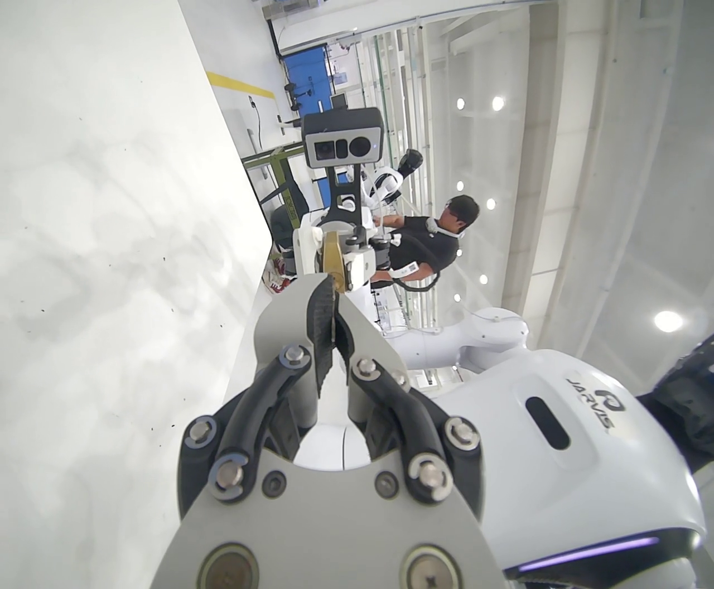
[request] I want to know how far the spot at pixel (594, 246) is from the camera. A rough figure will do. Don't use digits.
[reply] three hundred four centimetres
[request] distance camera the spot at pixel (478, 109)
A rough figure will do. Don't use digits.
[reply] four hundred thirty-eight centimetres
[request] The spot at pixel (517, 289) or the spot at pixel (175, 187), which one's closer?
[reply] the spot at pixel (175, 187)
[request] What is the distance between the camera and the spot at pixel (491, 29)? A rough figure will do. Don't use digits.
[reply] three hundred sixty-two centimetres
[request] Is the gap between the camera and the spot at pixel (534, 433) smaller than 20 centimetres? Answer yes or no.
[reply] no
